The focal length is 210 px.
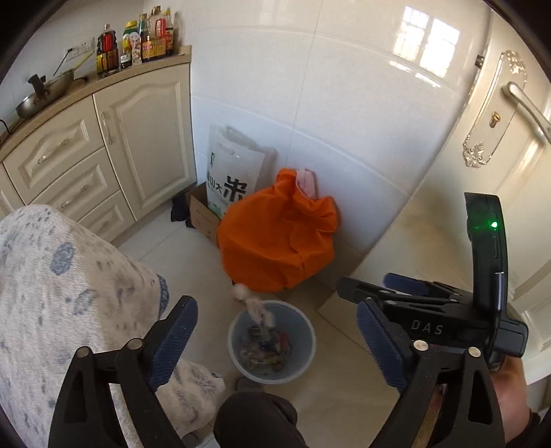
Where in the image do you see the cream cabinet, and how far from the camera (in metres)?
[137,145], 0.658 metres

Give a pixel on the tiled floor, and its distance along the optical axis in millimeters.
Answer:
(344,361), 745 millimeters

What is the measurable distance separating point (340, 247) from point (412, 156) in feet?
1.34

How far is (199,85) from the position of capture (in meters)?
0.64

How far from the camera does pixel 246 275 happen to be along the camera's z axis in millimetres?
595

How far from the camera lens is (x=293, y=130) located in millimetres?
556

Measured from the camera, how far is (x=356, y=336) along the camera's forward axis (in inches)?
29.86

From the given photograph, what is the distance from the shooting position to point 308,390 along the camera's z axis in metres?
0.67

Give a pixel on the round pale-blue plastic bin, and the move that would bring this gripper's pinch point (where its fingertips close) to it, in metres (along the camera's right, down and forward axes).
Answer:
(271,340), offset (-0.016, 0.323, 0.582)

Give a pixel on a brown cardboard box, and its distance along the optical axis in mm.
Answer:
[203,216], 875 mm

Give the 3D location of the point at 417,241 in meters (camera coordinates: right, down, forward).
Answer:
(0.294, 0.002, 0.381)

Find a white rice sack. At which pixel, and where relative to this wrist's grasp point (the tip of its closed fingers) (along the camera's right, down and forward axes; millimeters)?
(230, 172), offset (-147, -258, 534)

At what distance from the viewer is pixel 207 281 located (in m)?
0.87

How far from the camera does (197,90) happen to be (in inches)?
25.96

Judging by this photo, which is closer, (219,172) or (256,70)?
(256,70)

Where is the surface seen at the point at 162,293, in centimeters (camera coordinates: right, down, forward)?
(-20.6, 9.4, 34.1)

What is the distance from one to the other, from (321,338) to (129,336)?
0.77 meters

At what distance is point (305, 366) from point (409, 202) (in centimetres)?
47.0

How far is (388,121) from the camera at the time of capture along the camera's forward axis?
37.8 cm

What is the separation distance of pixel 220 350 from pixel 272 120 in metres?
0.81

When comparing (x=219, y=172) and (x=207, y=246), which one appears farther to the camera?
(x=207, y=246)

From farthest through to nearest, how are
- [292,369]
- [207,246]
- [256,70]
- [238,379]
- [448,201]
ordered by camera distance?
[207,246] > [238,379] > [292,369] > [256,70] > [448,201]
